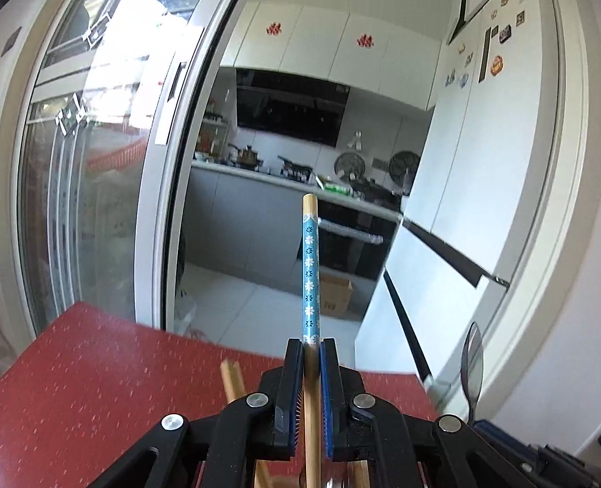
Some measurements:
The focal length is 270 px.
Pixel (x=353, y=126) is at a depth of 2.1m.
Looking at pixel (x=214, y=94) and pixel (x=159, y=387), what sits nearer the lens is pixel (x=159, y=387).
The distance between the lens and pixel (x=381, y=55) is 1.6m.
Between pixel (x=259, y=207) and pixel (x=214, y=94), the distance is 1.3m.
